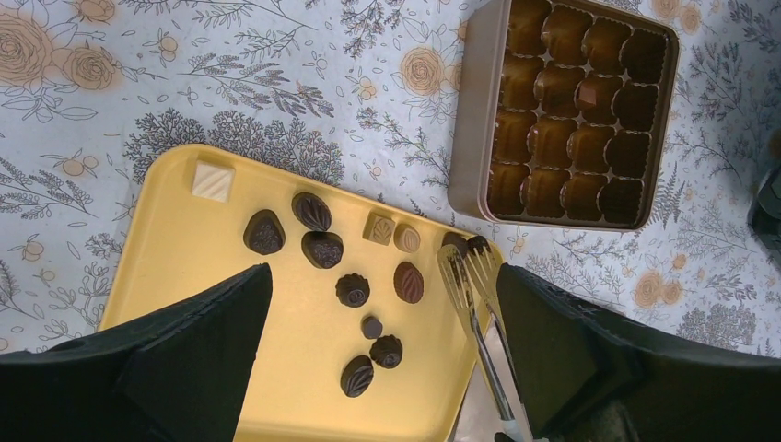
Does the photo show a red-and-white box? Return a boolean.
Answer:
False
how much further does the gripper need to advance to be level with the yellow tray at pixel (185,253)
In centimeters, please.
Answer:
9.0
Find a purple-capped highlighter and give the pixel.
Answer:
Not in view
